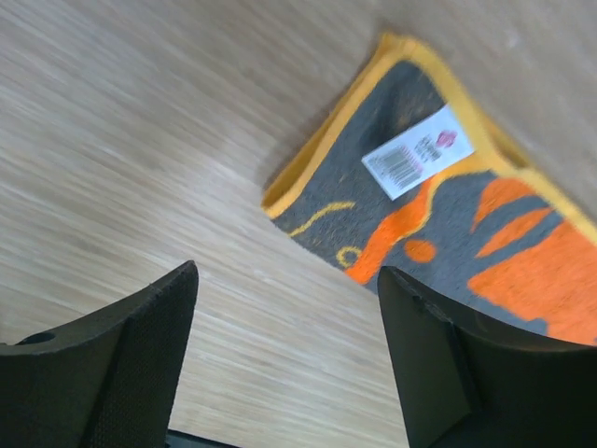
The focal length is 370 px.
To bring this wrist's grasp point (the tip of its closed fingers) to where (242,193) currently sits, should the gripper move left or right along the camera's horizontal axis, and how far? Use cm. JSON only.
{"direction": "left", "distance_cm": 3.0}

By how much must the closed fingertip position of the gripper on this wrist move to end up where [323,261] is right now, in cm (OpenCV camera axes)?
(1.9, 0.5, 9.4)

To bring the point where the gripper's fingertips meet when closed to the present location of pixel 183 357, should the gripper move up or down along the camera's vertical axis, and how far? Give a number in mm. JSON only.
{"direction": "down", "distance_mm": 28}

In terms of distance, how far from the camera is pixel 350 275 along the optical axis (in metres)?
0.232

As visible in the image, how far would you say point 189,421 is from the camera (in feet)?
1.044

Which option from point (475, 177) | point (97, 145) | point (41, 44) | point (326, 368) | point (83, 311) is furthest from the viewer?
point (326, 368)

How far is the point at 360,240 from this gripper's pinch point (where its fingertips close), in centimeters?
8.2

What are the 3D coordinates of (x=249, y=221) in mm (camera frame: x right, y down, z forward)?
(-30, -3, 221)

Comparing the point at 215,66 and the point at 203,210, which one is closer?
the point at 215,66

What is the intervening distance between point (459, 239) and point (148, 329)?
0.652 ft

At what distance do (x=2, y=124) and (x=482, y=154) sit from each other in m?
0.239

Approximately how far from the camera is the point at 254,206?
21.6 centimetres

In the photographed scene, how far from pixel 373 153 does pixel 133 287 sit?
17.2cm

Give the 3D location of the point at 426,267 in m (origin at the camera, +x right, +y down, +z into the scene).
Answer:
(0.083, 0.027, 0.237)

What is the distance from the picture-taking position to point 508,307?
0.273 meters

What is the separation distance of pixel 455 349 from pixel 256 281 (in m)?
0.176

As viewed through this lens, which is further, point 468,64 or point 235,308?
point 235,308

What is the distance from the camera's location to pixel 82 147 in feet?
0.614

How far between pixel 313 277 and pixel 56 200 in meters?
0.160

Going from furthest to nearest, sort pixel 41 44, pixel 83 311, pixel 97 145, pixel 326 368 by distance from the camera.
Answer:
1. pixel 326 368
2. pixel 83 311
3. pixel 97 145
4. pixel 41 44

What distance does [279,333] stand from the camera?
0.897 ft

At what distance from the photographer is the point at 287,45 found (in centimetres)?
17.3

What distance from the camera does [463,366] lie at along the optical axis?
78 mm

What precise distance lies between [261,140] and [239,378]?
0.198 meters

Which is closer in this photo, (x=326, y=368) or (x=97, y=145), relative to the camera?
(x=97, y=145)

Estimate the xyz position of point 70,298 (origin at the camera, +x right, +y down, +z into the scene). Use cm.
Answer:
(-14.9, 4.7, 23.5)

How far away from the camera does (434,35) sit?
0.178m
